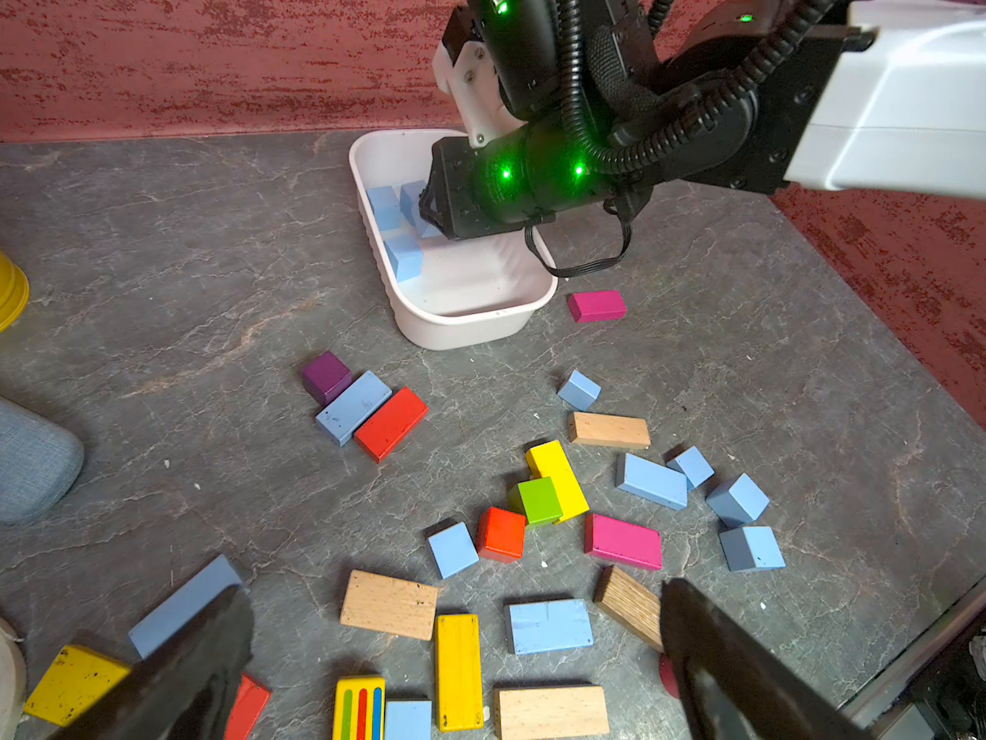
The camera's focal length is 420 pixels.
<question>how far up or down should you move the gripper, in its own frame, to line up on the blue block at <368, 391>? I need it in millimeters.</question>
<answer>Down: 90 mm.</answer>
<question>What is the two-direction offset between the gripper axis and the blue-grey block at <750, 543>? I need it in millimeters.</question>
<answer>Right: 246 mm and down: 191 mm.</answer>
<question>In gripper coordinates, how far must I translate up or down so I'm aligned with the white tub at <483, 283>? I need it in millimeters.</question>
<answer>Down: 43 mm.</answer>
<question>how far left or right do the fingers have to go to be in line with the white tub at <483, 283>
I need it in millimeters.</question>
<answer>Right: 30 mm.</answer>
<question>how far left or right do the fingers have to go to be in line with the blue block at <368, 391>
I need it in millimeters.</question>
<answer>Left: 75 mm.</answer>
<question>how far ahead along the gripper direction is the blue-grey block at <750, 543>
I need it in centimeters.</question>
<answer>About 18.4 cm.</answer>
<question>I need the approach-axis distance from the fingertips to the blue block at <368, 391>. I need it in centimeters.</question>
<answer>About 24.6 cm.</answer>
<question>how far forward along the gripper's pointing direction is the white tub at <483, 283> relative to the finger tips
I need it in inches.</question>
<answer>About 15.2 in.</answer>
